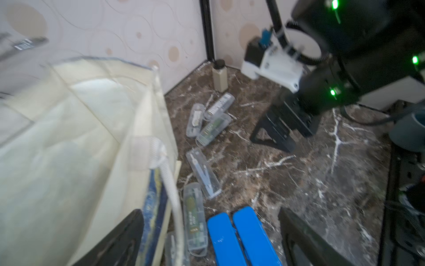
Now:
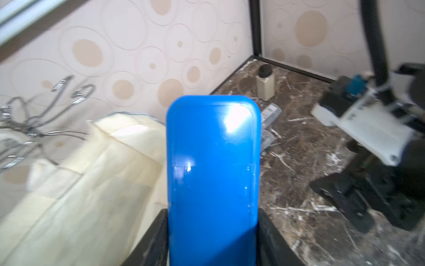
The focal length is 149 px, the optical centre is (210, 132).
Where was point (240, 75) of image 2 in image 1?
[198, 74]
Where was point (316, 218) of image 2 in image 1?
[269, 172]
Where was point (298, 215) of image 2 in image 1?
[256, 173]
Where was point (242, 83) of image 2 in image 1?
[200, 80]
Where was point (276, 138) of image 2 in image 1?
[233, 119]
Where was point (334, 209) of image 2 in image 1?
[280, 163]
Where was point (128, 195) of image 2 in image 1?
[85, 172]
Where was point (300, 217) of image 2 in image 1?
[257, 175]
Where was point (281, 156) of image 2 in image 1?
[238, 132]
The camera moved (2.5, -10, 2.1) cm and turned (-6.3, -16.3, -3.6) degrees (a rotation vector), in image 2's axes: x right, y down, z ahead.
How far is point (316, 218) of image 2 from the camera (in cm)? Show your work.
Match in image 1: (269, 172)
Lens distortion: small, but non-square pixels can throw off triangulation
Depth by eye: about 31.4 cm
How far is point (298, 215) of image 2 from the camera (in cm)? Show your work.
Match in image 1: (256, 173)
Lens distortion: small, but non-square pixels can throw off triangulation
Depth by eye: about 32.6 cm
